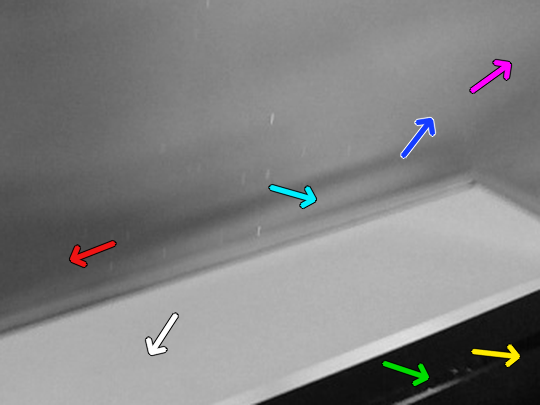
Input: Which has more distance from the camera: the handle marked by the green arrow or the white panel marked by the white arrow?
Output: The white panel
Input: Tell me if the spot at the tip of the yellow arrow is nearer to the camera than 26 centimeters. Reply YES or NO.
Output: YES
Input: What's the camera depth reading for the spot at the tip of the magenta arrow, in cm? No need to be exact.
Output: Approximately 36 centimeters
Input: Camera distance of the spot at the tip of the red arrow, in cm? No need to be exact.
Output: Approximately 27 centimeters
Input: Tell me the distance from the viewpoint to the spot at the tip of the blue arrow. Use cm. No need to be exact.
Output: Approximately 35 centimeters
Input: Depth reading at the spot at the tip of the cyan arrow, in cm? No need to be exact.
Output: Approximately 33 centimeters
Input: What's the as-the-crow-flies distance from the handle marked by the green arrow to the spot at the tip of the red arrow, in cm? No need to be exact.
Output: Approximately 17 centimeters
